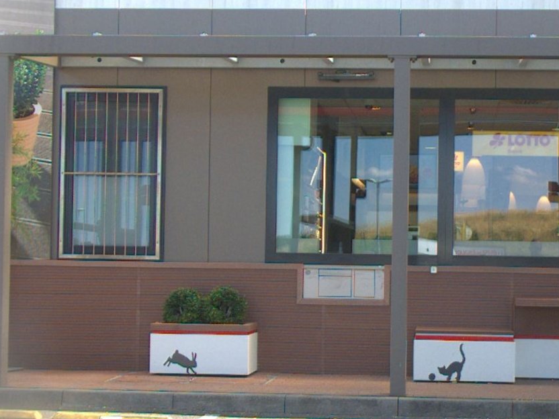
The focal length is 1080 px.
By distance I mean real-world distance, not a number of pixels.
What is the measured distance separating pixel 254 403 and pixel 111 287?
2649 mm

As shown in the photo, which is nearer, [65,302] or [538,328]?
[538,328]

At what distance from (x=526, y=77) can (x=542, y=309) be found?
2299 millimetres

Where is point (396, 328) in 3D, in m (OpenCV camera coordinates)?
(1.04, 1.00, 9.57)

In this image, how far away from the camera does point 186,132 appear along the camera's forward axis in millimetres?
11664

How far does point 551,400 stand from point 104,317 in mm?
4850

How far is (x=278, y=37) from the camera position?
11.5 metres

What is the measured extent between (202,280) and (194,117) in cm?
165

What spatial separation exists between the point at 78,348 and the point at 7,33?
3.24 metres

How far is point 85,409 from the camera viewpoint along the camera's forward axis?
9.37 metres

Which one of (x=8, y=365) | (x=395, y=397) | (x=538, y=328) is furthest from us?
(x=538, y=328)

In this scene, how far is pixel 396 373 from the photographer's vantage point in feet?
31.2

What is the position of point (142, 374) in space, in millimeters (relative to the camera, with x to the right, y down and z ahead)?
(-1365, 1583, 11070)

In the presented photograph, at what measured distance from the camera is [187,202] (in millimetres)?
11559

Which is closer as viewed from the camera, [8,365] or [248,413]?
[248,413]

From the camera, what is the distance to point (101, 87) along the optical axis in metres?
11.8

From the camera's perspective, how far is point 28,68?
11.9m

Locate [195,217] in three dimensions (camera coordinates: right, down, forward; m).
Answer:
(-0.88, 0.09, 11.58)

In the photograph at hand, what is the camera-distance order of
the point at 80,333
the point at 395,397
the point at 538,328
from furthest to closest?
1. the point at 80,333
2. the point at 538,328
3. the point at 395,397

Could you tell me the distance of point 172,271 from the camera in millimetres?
11512

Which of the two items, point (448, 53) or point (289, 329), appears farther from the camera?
point (289, 329)

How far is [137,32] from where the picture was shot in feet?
38.7

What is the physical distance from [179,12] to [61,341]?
3539mm
